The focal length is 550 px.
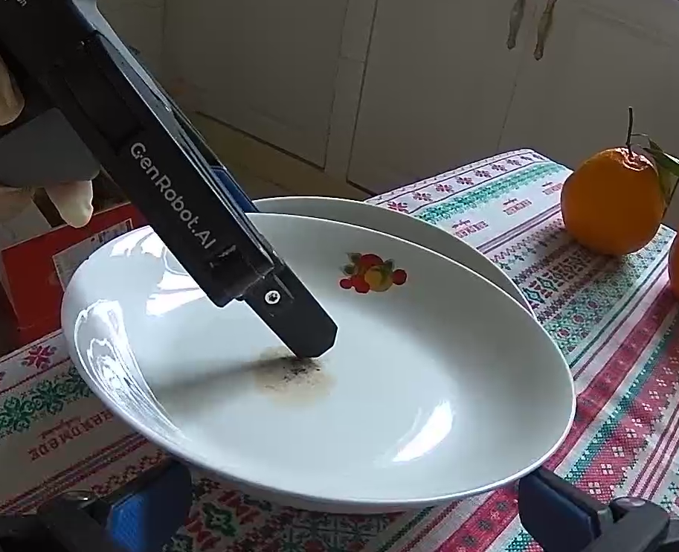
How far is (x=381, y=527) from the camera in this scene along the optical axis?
192 mm

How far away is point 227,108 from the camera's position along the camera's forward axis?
5.405 feet

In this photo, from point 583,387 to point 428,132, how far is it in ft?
3.41

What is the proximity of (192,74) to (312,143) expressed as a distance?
552 millimetres

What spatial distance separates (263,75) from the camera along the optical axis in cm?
149.7

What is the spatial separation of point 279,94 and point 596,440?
4.616 ft

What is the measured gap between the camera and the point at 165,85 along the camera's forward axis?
1.81 metres

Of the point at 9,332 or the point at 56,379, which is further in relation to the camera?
the point at 9,332

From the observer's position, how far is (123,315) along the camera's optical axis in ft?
0.55

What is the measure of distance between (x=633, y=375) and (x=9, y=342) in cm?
82.1

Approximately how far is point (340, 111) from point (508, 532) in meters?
1.29

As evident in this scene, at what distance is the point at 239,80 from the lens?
157.2cm

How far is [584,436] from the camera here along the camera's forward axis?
0.789 ft

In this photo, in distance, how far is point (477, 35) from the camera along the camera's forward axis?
1.05 meters

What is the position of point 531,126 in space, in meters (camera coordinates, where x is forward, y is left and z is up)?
(1.059, -0.386, 0.312)

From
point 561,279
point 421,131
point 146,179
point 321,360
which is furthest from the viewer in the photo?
point 421,131

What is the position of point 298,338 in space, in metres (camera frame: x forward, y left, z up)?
(0.170, 0.013, -0.019)

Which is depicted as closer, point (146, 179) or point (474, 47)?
point (146, 179)

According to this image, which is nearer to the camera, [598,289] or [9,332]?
[598,289]

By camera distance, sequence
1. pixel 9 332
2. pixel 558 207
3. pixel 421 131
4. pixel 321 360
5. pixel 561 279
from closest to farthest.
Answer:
pixel 321 360
pixel 561 279
pixel 558 207
pixel 9 332
pixel 421 131

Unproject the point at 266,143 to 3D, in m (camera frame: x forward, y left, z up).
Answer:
(1.593, 0.214, 0.392)

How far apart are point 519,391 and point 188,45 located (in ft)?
5.81

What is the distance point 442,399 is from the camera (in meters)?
0.17
